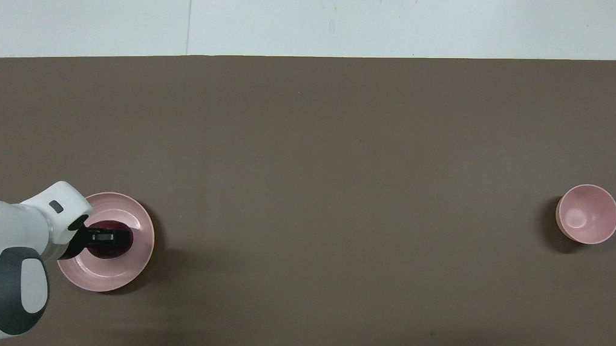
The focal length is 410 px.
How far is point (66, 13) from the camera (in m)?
0.944
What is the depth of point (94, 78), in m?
0.922
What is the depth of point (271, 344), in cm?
84.4
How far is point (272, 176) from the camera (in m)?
0.894
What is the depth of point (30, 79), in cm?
92.5
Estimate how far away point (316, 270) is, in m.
0.861
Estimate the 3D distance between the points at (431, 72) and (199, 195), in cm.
57.6
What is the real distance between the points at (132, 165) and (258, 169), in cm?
26.8
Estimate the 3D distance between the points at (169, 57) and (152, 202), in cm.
32.9
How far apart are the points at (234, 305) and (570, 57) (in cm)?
91.6
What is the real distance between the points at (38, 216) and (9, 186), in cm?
44.0
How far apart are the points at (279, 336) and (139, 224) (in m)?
0.371
